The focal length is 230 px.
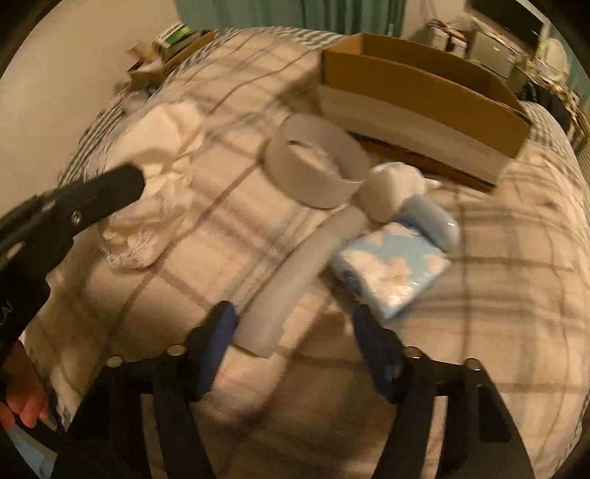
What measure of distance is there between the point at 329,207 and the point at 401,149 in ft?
0.401

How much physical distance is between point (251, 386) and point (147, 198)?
105mm

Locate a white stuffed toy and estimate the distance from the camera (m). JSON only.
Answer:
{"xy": [391, 188], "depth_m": 0.154}

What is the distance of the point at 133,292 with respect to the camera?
9.8 cm

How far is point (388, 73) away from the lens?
5.46 inches

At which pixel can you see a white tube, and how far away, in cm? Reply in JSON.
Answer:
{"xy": [291, 273], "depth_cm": 13.1}

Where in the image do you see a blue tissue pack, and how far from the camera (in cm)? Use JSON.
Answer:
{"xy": [391, 273], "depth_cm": 12.5}

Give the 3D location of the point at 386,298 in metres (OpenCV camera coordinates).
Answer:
(0.050, 0.028, 0.116)

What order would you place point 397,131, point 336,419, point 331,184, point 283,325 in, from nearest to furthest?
1. point 336,419
2. point 283,325
3. point 331,184
4. point 397,131

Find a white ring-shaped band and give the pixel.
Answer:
[313, 162]

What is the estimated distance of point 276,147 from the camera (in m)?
0.144

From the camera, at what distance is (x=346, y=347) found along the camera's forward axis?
0.115 m

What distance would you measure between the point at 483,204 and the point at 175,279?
256mm

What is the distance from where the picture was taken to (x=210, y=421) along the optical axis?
0.082 metres

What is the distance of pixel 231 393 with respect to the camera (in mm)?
95

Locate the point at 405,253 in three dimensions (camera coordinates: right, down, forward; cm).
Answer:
(7.0, 0.4, 13.2)

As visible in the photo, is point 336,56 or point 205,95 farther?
point 205,95

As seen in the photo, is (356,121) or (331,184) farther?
(356,121)

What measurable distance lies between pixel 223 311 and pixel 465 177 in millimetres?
256

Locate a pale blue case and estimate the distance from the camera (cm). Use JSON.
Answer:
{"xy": [431, 221], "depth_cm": 13.9}

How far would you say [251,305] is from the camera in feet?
0.385

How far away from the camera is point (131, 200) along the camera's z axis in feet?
0.272
